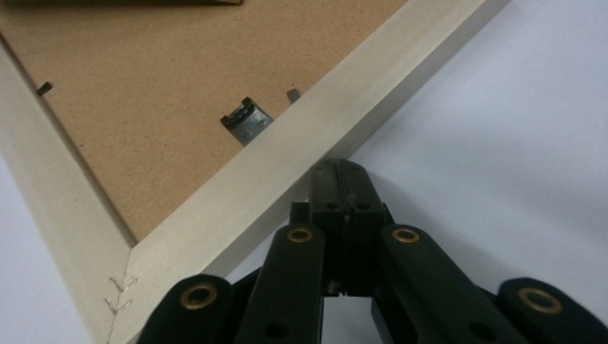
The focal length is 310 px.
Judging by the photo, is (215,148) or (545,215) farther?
(215,148)

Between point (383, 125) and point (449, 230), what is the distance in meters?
0.04

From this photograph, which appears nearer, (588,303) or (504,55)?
(588,303)

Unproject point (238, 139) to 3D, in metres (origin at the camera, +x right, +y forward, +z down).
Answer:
(-0.030, 0.146, -0.015)

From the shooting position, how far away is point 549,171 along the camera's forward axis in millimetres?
111

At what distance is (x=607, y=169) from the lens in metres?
0.11

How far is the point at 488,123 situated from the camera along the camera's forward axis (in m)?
0.12

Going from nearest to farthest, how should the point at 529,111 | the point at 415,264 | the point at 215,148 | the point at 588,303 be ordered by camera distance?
the point at 415,264 < the point at 588,303 < the point at 529,111 < the point at 215,148

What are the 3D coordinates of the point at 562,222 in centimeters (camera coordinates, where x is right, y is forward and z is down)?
(8.7, 10.4, 1.7)

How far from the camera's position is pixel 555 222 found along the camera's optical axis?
0.10m

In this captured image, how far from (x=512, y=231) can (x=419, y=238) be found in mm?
58

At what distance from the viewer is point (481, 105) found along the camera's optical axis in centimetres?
12.6

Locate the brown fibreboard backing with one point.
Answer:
[144, 92]

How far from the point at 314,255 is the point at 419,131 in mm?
75

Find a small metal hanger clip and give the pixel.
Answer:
[245, 121]

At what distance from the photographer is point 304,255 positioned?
0.212ft

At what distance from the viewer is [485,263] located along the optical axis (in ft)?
0.34

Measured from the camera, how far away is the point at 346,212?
0.249 ft
